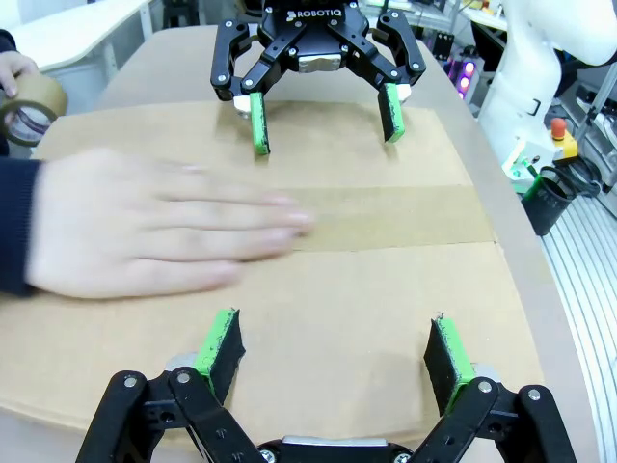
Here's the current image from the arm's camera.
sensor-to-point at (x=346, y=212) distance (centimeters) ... 20.2
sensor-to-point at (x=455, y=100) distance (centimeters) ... 49.5
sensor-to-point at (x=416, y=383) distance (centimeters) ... 13.7
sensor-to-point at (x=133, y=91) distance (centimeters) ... 47.2
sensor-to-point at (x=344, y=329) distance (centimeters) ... 15.3
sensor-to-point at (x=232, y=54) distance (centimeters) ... 23.1
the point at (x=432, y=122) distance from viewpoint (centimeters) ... 26.3
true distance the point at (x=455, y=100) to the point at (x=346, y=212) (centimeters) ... 41.5
